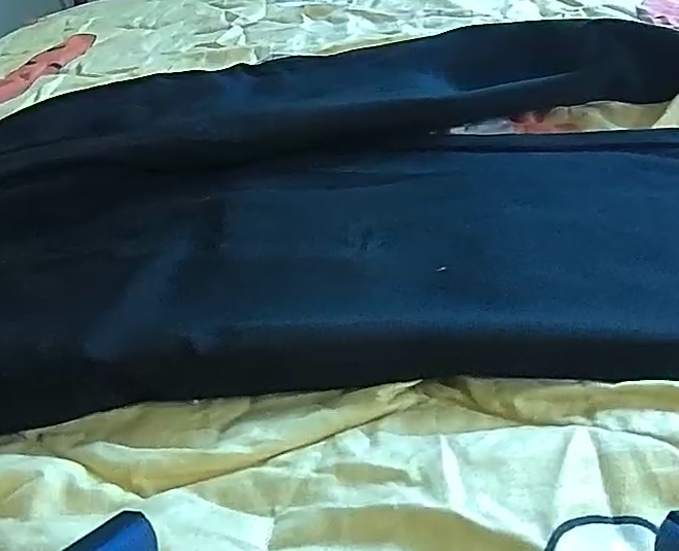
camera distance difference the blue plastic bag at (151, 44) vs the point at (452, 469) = Blue plastic bag not found.
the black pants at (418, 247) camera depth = 27 centimetres.
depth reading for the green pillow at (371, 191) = No green pillow in this image.
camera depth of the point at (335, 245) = 28 centimetres.
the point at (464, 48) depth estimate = 41 centimetres.
